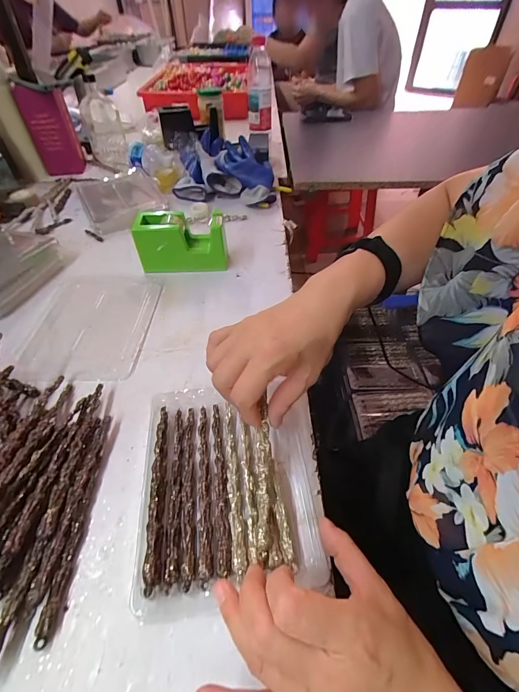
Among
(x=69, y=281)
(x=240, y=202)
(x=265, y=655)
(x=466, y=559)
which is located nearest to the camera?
(x=265, y=655)

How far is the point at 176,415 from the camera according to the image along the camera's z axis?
13.68 inches

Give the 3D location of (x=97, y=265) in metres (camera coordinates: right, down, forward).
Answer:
(-0.252, -0.125, 0.519)

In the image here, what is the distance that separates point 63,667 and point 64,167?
2.848 feet

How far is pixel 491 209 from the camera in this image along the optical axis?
301 millimetres

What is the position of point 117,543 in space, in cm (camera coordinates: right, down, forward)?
(-11.6, 16.2, 27.3)

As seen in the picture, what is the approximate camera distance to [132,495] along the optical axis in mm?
298

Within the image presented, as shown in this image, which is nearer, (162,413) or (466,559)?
(466,559)

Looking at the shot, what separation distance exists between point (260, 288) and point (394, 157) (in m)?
1.479

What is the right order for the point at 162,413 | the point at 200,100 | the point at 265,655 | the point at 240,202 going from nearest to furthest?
the point at 265,655, the point at 162,413, the point at 240,202, the point at 200,100

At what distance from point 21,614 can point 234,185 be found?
692mm

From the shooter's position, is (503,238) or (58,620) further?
(503,238)

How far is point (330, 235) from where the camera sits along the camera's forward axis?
1.999 m

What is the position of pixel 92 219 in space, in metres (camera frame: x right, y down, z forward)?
(-0.302, -0.228, 0.604)

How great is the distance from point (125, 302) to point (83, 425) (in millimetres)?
202

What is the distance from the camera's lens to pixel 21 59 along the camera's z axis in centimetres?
73.9

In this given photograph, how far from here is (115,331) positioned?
43.8 centimetres

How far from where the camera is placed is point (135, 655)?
22.7 centimetres

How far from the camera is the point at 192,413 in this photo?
0.346 m

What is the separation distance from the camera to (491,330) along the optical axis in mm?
304

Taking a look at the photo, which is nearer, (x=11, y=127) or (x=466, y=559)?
(x=466, y=559)

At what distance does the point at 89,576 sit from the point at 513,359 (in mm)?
338

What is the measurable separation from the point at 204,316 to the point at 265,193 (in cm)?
32.2
